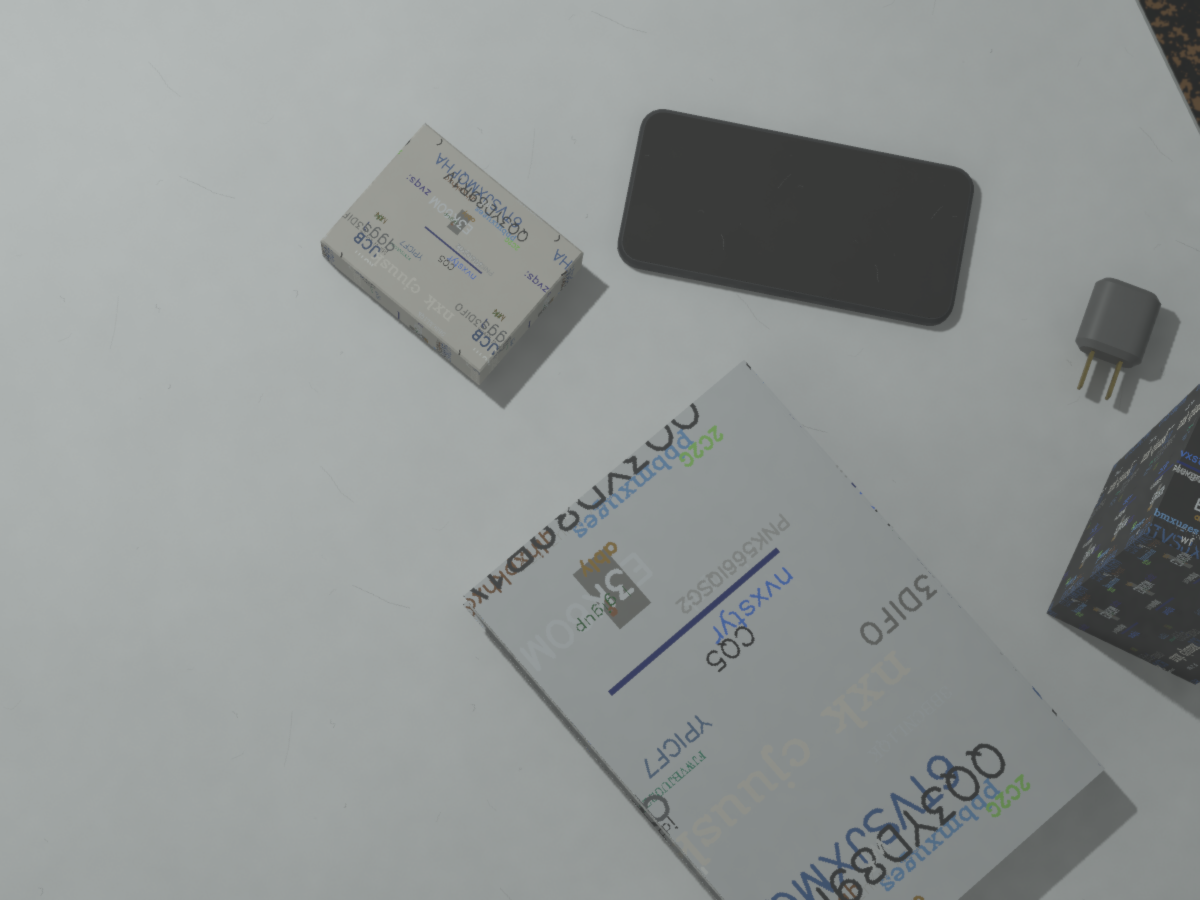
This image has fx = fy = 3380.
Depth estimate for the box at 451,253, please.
4.7 feet
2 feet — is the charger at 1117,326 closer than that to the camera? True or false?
False
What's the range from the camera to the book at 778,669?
4.6 feet
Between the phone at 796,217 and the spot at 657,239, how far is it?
0.2 feet
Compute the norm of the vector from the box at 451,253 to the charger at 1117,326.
0.9 feet
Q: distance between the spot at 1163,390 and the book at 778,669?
0.7 feet
